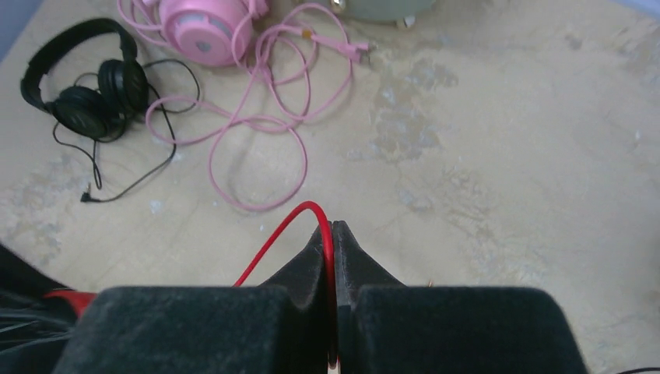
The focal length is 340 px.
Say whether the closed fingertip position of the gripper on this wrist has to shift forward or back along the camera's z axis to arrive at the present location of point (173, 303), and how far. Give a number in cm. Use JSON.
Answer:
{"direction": "back", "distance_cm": 11.6}

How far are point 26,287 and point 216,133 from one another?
29.9 cm

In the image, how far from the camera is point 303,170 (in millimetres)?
434

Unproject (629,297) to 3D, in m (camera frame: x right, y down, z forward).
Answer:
(0.331, 0.118, 0.377)

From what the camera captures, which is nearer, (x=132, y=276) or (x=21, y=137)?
(x=132, y=276)

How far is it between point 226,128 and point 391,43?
24.6 centimetres

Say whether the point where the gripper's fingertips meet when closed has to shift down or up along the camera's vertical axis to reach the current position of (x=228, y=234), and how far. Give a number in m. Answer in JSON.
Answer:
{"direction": "down", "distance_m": 0.039}

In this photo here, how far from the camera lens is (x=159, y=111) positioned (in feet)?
1.532

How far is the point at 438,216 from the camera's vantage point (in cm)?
41.0

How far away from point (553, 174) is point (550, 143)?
37 mm

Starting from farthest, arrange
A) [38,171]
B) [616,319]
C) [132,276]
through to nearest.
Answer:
1. [38,171]
2. [132,276]
3. [616,319]

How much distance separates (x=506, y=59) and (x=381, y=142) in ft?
0.625

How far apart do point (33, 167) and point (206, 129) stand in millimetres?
262

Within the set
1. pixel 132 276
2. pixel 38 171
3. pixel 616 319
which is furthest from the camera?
pixel 38 171

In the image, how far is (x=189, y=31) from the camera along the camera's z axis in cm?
38.6

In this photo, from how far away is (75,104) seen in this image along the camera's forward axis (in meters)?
0.411

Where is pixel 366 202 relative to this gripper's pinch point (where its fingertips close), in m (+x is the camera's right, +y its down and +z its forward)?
(0.039, -0.003, 0.272)

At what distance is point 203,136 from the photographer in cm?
45.2

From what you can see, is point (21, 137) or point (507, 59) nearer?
point (507, 59)

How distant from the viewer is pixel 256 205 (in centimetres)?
43.6

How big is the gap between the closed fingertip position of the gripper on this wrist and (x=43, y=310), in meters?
0.179

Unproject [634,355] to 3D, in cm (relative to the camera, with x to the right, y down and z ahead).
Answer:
(33.0, 18.0, 37.0)

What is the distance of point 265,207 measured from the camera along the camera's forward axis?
0.434m

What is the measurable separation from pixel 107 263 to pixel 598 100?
2.168 feet

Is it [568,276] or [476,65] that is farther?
[476,65]

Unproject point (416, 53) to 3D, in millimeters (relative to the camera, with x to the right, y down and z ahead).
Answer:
(105, -181, 439)

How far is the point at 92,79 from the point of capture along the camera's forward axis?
484 mm
